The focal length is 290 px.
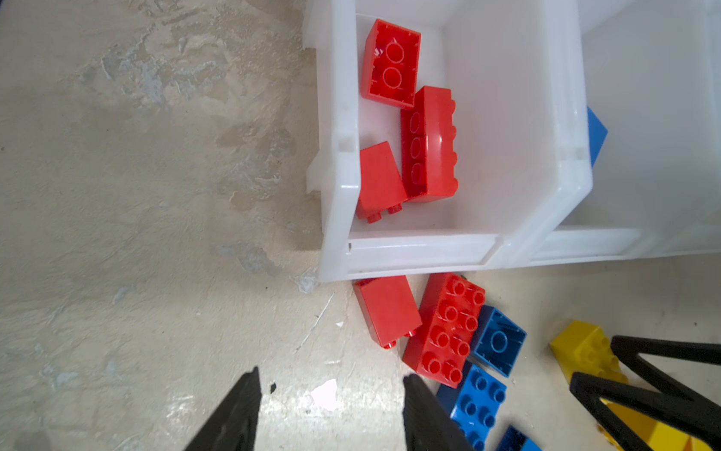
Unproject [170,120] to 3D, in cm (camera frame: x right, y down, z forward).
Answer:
(-11.4, -5.9, 16.4)

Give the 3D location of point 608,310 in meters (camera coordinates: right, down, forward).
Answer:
(0.210, 0.068, 0.269)

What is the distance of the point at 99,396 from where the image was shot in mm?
143

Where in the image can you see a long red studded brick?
[448,330]

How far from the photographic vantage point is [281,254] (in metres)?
0.181

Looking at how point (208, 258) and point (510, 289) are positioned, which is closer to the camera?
point (208, 258)

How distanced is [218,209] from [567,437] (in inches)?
12.15

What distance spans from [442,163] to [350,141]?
86mm

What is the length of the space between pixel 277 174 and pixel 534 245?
0.530 feet

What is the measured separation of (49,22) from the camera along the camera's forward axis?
14.7 centimetres

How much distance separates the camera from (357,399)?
19.1cm

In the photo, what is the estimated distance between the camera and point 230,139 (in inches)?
6.88

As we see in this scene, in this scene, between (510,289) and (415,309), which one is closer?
(415,309)

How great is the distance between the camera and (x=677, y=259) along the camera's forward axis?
0.301m

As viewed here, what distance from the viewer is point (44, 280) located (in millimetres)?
139

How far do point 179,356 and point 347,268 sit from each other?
0.109 metres

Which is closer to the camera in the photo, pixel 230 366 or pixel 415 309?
pixel 230 366

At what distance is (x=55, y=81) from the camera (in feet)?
0.478
